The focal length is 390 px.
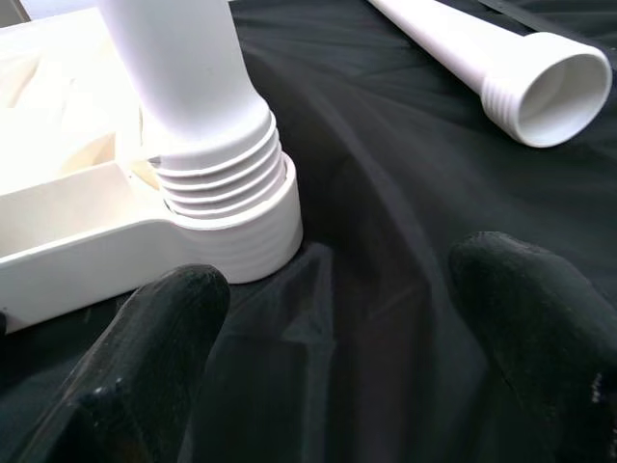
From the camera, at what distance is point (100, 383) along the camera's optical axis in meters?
0.056

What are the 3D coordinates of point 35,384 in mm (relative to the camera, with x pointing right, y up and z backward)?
(-104, -59, -148)

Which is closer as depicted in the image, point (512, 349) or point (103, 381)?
point (103, 381)

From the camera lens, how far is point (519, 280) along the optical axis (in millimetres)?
74

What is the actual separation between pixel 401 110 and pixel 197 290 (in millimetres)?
222

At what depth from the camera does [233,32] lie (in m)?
0.121

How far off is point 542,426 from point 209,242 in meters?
0.117

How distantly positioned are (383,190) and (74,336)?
15.4cm

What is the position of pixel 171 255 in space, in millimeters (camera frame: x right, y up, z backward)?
(-57, -11, -161)

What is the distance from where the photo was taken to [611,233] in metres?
0.169

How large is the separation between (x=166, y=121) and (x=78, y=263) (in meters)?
0.073

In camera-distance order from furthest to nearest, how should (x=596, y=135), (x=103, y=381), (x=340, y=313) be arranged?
(x=596, y=135) → (x=340, y=313) → (x=103, y=381)

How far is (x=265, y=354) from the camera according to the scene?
0.149 metres

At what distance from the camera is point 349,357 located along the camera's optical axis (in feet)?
0.464

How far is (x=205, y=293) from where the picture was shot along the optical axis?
0.087 m

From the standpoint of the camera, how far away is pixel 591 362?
0.060 m

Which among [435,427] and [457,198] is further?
[457,198]

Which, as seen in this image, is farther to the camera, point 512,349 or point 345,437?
point 345,437

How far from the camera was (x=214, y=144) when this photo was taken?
0.413 ft

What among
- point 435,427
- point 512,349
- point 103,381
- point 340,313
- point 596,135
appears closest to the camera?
point 103,381

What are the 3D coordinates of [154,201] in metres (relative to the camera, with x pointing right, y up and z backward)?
(-0.065, 0.012, -0.166)

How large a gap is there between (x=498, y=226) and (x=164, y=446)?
16.0 centimetres

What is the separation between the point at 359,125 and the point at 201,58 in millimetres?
149
